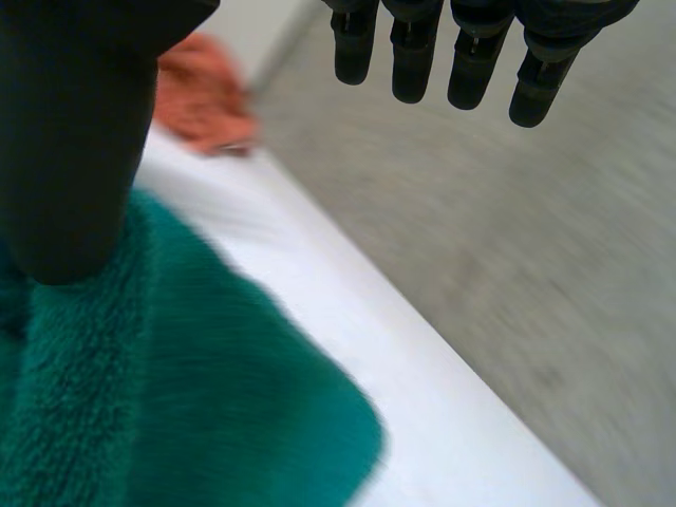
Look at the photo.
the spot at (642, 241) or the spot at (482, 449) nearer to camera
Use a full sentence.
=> In this photo, of the spot at (642, 241) and the spot at (482, 449), the one closer to the camera is the spot at (482, 449).
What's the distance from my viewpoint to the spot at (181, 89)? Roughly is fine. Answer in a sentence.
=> The distance from the camera to the spot at (181, 89) comes out to 52 centimetres.
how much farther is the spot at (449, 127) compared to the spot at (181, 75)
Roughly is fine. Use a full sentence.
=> From the viewpoint, the spot at (449, 127) is farther than the spot at (181, 75) by approximately 16 centimetres.
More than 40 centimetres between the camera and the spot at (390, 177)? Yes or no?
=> Yes.
